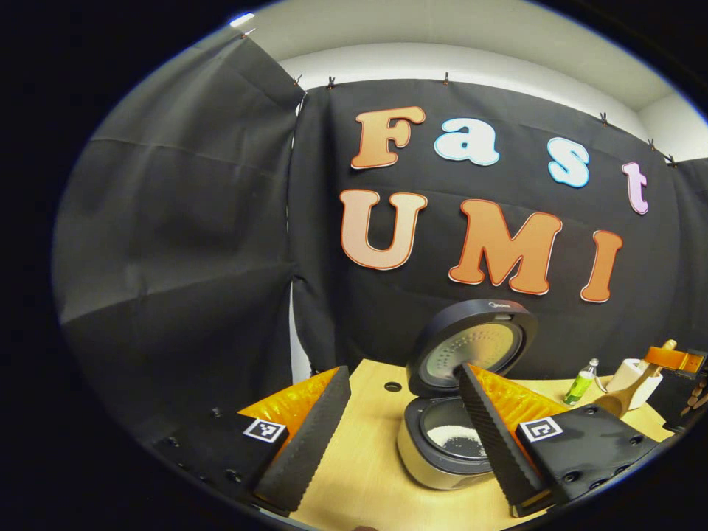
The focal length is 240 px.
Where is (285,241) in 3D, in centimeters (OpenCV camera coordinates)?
(-30.2, -11.7, 99.9)

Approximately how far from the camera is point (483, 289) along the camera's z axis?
0.714 metres

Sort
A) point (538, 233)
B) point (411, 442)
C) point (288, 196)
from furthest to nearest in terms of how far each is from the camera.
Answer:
point (288, 196) > point (538, 233) > point (411, 442)

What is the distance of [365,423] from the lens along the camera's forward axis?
0.491 m

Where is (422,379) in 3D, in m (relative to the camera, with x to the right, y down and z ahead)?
(0.120, 0.244, 0.380)

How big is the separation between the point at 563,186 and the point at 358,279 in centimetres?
90.9

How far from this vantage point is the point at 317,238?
99.7 centimetres

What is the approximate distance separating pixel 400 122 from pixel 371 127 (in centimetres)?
11.9

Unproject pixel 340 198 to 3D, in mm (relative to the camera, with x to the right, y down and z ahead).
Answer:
(-62, -302, 912)

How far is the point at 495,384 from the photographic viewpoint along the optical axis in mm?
97

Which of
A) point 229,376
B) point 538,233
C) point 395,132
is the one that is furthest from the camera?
point 395,132

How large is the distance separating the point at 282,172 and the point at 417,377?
974 millimetres

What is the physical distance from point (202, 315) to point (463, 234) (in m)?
0.893

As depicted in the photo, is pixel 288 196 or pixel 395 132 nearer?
pixel 395 132

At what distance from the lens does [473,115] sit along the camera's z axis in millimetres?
647

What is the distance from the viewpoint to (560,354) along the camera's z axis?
0.596 m

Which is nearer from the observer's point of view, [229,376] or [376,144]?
[229,376]

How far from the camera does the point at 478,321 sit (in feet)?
0.979

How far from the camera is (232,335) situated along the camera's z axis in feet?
2.365

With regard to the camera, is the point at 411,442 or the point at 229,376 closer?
the point at 411,442

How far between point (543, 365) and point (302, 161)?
1.422 m

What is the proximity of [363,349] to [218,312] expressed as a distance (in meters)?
0.651

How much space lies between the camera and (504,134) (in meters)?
0.613
